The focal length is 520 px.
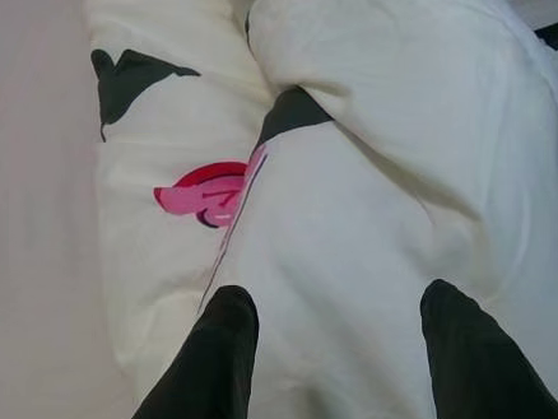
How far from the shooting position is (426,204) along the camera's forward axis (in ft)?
0.578

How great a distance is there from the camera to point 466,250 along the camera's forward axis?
0.168 m

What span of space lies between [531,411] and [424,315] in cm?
3.5

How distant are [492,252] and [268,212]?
0.085 metres

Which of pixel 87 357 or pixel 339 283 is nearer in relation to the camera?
pixel 339 283

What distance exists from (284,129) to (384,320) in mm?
90

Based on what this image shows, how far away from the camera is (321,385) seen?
0.184 m

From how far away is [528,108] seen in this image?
0.174 metres

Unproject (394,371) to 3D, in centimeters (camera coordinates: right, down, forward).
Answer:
(4.0, 5.6, 17.4)

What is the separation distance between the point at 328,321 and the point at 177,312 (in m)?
0.099

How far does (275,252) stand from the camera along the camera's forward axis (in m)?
0.199

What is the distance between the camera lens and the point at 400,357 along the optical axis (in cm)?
17.4

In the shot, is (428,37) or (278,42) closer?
(428,37)

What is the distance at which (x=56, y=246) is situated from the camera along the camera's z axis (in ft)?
1.335

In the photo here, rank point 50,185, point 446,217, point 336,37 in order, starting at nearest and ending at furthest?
point 446,217 → point 336,37 → point 50,185

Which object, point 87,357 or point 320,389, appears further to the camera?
point 87,357

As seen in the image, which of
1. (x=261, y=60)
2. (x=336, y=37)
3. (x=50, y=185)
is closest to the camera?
(x=336, y=37)

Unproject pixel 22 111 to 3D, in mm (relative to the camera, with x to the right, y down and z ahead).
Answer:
(-266, -101, 556)

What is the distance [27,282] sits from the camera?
15.49 inches

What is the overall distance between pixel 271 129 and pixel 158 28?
0.278m

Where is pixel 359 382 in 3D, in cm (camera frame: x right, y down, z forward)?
(2.9, 6.1, 17.9)

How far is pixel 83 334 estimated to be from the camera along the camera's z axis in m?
0.343

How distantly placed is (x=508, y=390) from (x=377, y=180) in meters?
0.125
